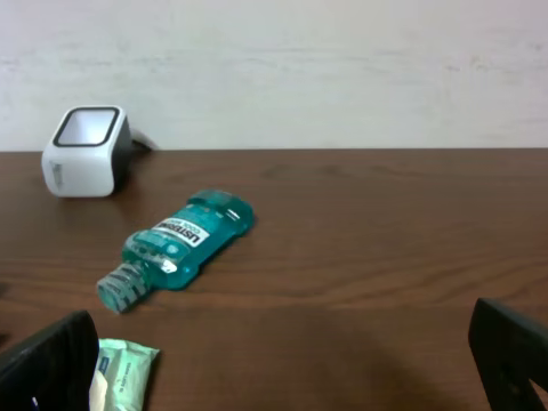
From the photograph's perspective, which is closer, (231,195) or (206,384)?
(206,384)

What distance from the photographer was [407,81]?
552 mm

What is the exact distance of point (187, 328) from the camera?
0.306 m

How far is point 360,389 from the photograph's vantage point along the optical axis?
0.857 ft

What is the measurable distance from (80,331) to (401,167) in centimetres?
54.2

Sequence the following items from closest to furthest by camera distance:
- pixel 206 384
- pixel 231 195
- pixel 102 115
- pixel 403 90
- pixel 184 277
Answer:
1. pixel 206 384
2. pixel 184 277
3. pixel 231 195
4. pixel 102 115
5. pixel 403 90

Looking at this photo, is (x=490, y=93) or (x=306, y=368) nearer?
(x=306, y=368)

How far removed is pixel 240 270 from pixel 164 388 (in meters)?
0.132

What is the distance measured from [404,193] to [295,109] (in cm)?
21.1

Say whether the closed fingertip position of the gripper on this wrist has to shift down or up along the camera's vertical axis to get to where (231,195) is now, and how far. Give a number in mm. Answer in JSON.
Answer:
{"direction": "up", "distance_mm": 45}

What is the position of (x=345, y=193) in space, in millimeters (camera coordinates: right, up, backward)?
(95, 16, -495)

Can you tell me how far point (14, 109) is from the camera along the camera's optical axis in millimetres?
577

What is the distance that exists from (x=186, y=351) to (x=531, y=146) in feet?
2.048

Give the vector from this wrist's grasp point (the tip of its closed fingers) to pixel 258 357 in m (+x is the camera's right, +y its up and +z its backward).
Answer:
(-0.012, -0.082, -0.188)

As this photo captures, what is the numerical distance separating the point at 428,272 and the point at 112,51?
0.512m

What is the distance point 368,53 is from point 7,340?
534mm

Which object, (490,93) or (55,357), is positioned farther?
(490,93)

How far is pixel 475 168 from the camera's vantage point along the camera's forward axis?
0.563 m

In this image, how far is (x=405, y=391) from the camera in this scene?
261 mm

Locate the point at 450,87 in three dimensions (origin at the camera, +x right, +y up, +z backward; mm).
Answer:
(267, 179, -556)

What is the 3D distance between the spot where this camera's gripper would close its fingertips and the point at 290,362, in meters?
0.203

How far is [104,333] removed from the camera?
300mm

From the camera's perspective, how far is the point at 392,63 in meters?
0.539

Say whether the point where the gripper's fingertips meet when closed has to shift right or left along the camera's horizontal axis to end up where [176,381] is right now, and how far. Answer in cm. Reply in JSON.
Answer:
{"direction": "left", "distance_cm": 7.0}

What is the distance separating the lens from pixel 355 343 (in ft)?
0.968

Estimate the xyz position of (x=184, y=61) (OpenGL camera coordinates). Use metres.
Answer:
(-0.131, 0.212, -0.540)

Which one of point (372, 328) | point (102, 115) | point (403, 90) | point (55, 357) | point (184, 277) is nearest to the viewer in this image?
point (55, 357)
